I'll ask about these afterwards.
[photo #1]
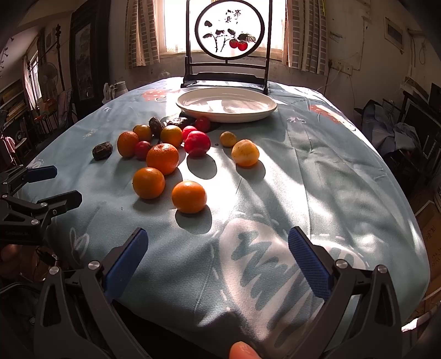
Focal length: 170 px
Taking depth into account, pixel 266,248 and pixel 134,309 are 13 cm apart.
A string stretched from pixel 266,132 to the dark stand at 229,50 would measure 50 cm.
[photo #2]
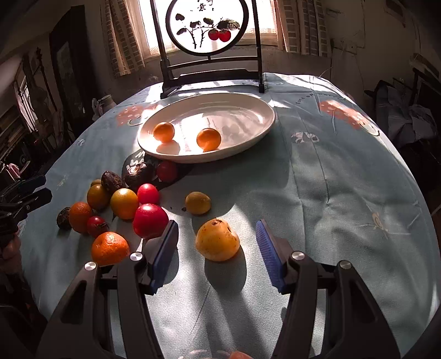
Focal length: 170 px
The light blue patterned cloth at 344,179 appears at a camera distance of 17 cm.
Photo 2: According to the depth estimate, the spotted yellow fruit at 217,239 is 13 cm from the camera.
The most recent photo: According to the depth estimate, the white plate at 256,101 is 33 cm from the camera.
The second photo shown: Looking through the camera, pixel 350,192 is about 16 cm away.
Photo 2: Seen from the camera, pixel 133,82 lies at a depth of 115 cm.
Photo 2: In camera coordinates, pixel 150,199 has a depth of 20 cm.
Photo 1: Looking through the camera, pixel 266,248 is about 14 cm away.
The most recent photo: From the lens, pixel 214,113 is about 36 cm away.
